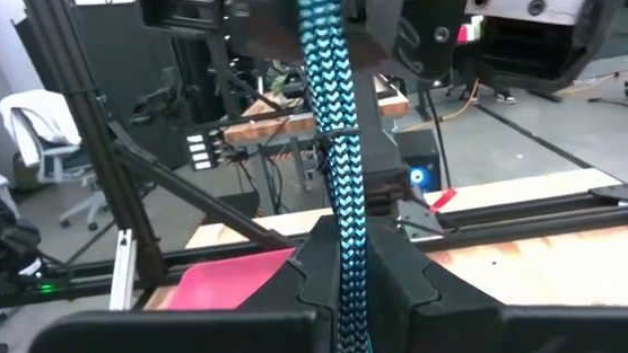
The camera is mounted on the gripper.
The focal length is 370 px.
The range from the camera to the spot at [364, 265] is 0.09 meters.
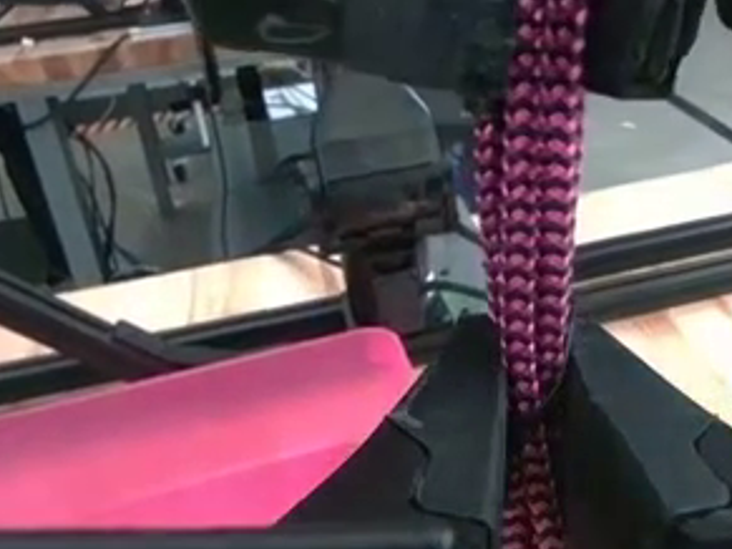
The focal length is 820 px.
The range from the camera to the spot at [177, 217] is 2.52 meters.
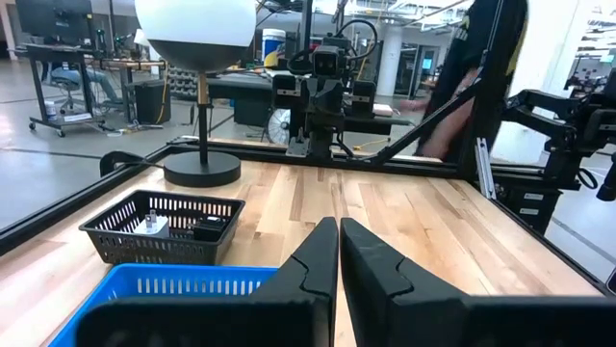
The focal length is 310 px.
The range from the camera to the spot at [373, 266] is 0.07 meters.
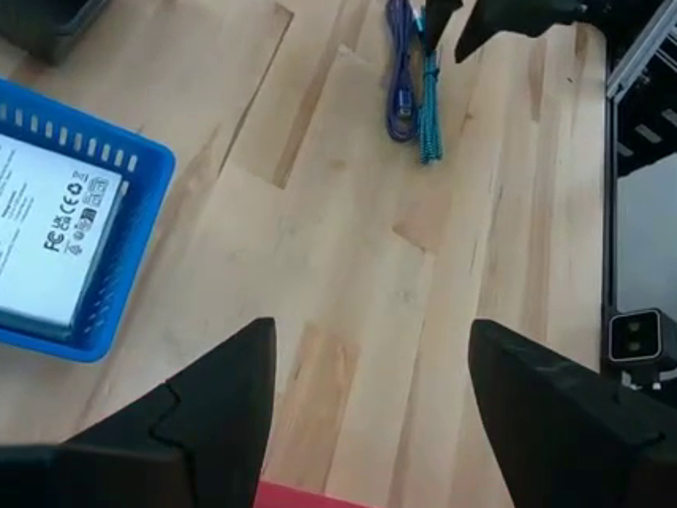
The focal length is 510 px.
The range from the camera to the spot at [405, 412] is 0.34 meters.
